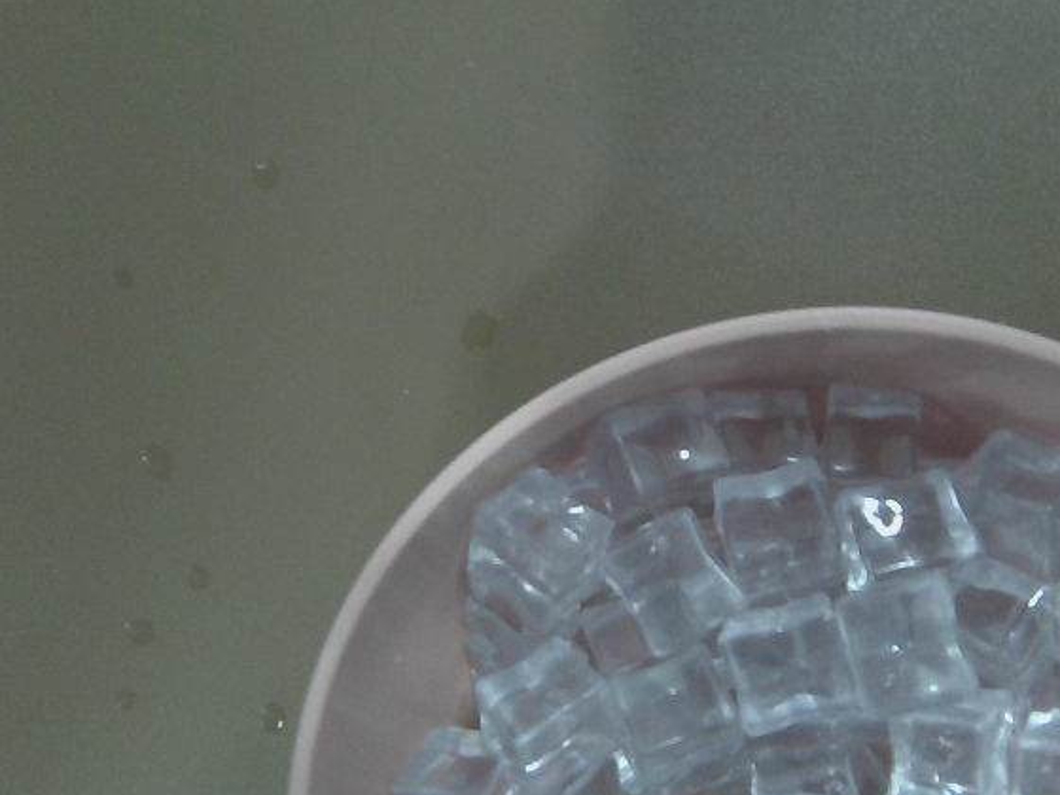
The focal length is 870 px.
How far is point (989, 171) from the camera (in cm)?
22.4
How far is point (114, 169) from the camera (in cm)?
23.5
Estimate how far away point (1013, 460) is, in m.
0.188
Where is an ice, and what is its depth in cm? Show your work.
Pixel: (794, 636)
Opposite edges: (735, 680), (845, 650)
Size in the image = sqrt((845 - 735)^2 + (680 - 650)^2) = 114 px
True size ≈ 2.5 cm
Distance from the camera = focal length * true size / size in the image = 870 * 2.5 / 114 = 19.1 cm
